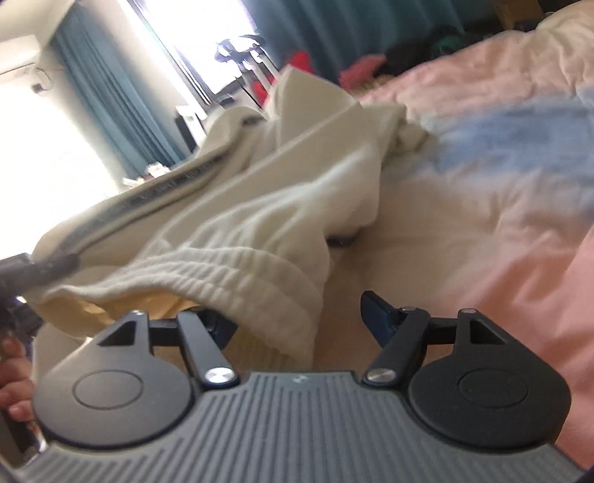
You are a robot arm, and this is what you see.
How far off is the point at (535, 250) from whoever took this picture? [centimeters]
12.1 centimeters

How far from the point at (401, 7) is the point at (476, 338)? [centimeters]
171.0 centimeters

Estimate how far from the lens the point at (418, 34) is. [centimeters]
116.0 centimeters

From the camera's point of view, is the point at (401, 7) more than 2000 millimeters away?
no

